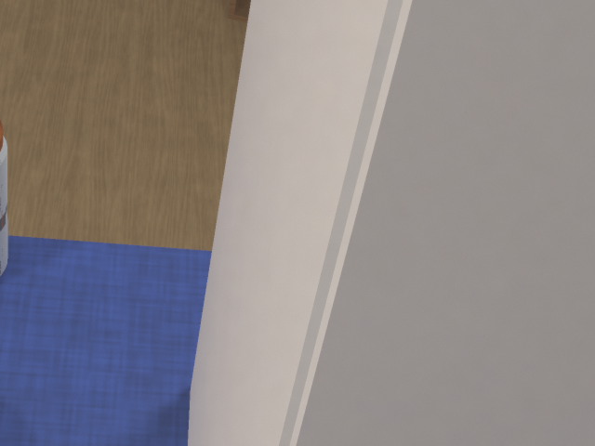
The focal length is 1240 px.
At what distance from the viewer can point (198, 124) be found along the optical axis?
2706 millimetres

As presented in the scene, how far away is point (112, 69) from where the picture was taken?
110.16 inches

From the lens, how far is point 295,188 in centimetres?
43.2

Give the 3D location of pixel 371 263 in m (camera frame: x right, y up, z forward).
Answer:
(0.020, -0.011, 0.338)

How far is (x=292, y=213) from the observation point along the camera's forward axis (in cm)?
43.3

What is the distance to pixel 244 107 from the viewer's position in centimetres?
70.6

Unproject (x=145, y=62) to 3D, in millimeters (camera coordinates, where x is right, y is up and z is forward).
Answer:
(-347, 366, 2835)

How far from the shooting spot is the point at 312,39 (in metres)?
0.424

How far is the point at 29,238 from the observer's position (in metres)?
1.073

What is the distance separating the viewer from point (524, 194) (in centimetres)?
32.2

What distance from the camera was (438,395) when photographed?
0.378 m

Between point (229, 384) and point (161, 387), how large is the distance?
364 mm

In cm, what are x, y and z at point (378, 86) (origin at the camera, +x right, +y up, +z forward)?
(2.0, 3.4, 30.8)
